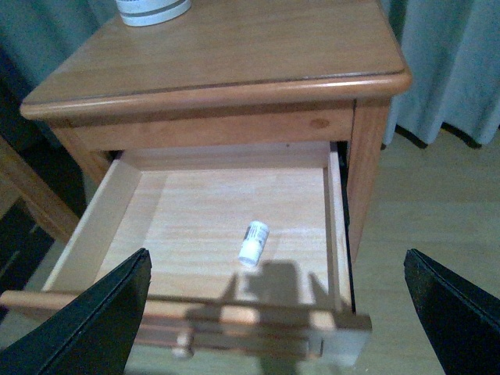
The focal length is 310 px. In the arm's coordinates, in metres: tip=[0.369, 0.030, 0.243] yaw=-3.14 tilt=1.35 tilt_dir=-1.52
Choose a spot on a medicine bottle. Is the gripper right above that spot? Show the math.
Medicine bottle: at (252, 242)
Spot straight below the gripper: (299, 353)
Error right in the image: about -0.059 m
Error up in the image: about 0.206 m
Image right, in the arm's axes = (cos(yaw), sin(yaw)) = (cos(-3.14), sin(-3.14)) = (-1.000, -0.002)
Image up, in the arm's axes = (-sin(yaw), cos(yaw)) = (0.002, -1.000)
Move = error right * image right + error up * image up = -0.059 * (-1.000, -0.002) + 0.206 * (0.002, -1.000) = (0.059, -0.206) m
New position = tip + move = (0.369, 0.030) + (0.059, -0.206) = (0.428, -0.176) m
Distance to move = sqrt(0.059^2 + (-0.206)^2) = 0.214 m
Lined up (within 0.02 m)? 0.214 >= 0.02, so no
